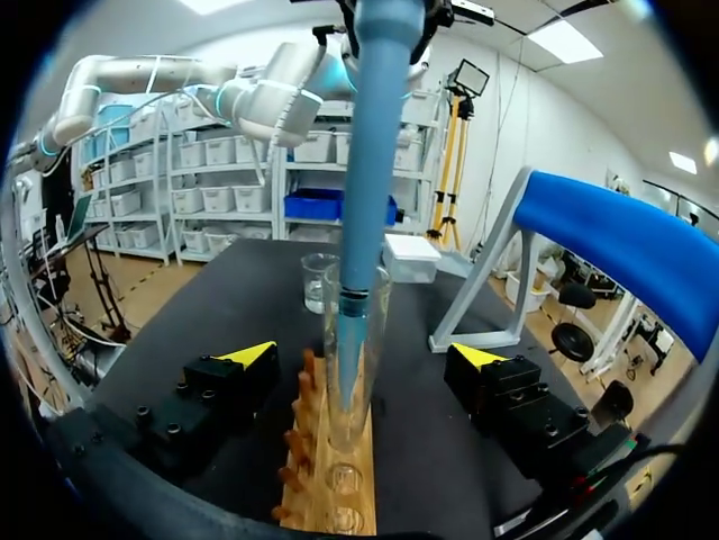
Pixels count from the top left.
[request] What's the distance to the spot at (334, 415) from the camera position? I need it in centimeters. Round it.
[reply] 10
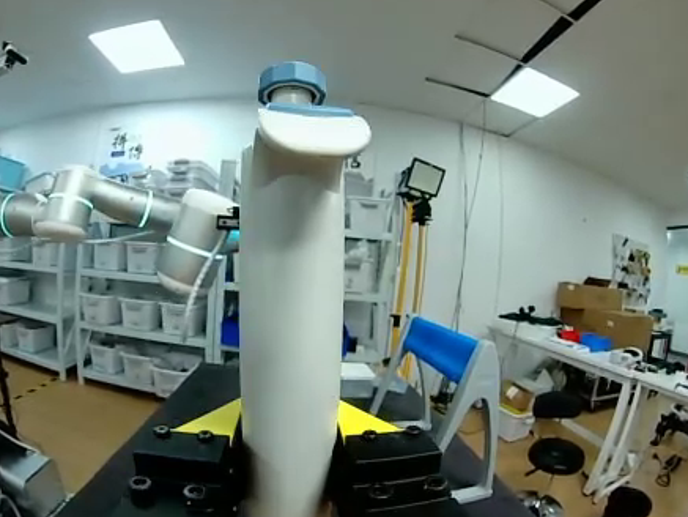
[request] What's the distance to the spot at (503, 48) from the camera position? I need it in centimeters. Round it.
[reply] 174
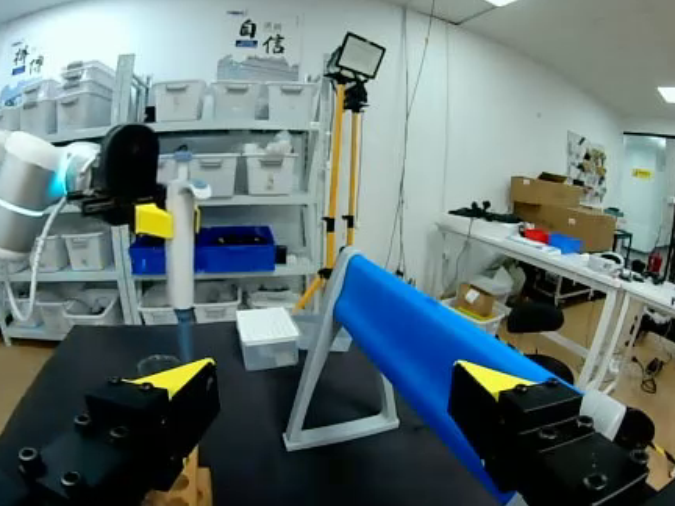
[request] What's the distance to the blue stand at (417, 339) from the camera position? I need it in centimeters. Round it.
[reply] 21
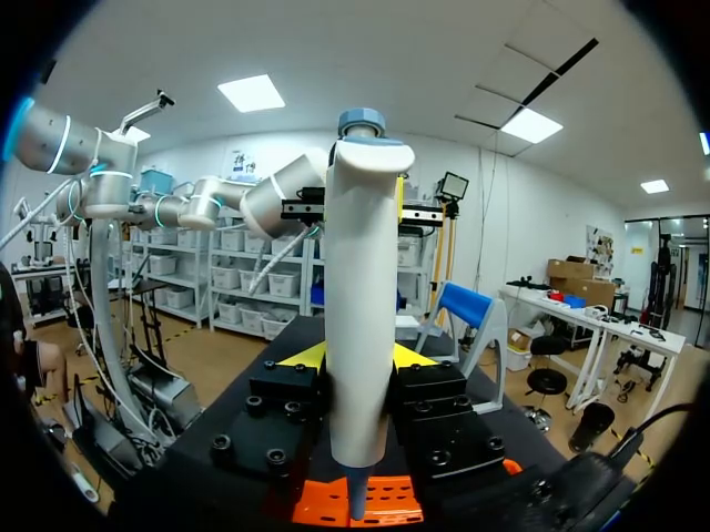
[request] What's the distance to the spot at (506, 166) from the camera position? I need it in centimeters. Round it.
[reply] 266
